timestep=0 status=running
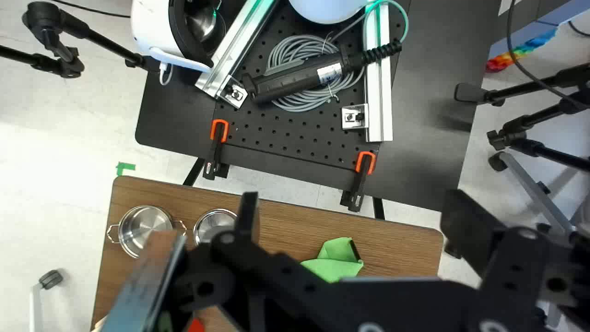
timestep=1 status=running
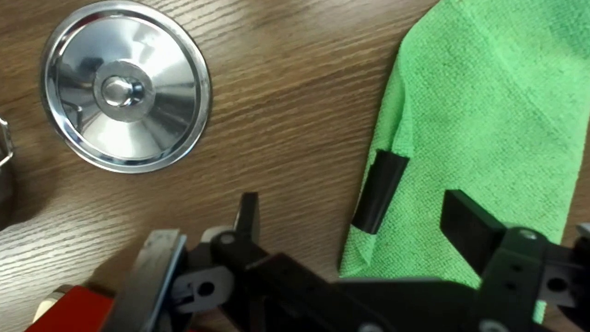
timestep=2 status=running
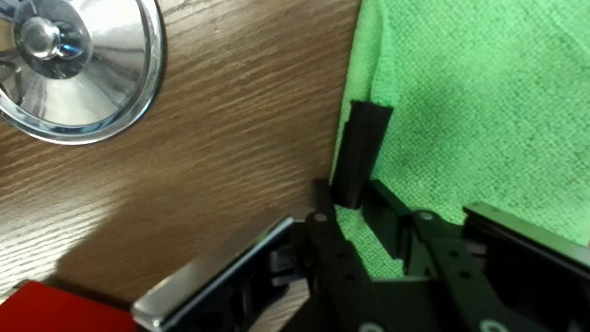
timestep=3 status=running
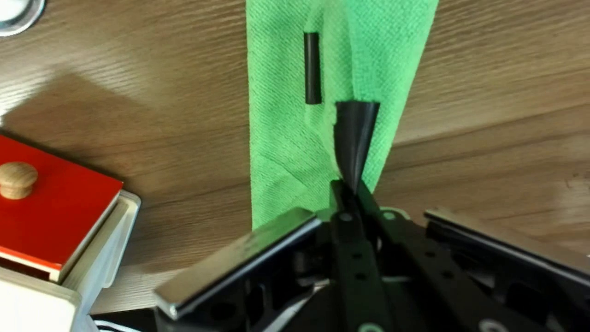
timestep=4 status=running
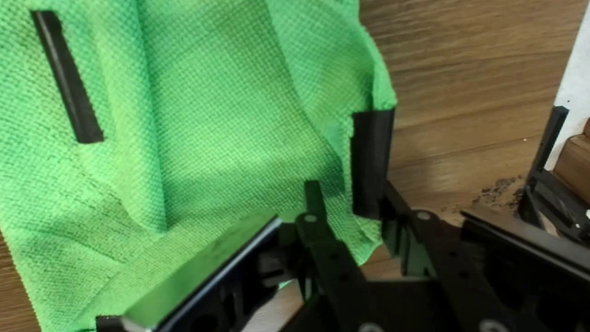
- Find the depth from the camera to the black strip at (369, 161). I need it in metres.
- 0.142 m.
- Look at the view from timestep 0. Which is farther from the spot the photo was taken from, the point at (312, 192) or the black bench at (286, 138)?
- The point at (312, 192).
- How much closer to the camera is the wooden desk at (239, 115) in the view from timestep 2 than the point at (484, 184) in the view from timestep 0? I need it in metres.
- 1.192 m.
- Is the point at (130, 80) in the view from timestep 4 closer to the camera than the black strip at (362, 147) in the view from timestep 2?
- Yes.
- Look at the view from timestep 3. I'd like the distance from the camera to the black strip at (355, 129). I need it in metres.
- 0.148 m.
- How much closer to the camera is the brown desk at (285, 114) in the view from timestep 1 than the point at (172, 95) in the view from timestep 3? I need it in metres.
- 0.053 m.
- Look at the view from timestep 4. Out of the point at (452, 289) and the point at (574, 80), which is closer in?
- The point at (452, 289).
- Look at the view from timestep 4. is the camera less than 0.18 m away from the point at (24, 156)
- Yes.
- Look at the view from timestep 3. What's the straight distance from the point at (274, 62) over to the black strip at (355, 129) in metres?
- 0.101 m.
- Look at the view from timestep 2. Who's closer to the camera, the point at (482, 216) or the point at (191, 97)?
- The point at (482, 216).
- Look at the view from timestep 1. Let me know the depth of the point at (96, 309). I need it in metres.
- 0.215 m.
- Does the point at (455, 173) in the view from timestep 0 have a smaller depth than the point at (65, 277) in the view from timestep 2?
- No.
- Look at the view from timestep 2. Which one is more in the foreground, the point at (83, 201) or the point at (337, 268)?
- The point at (337, 268).
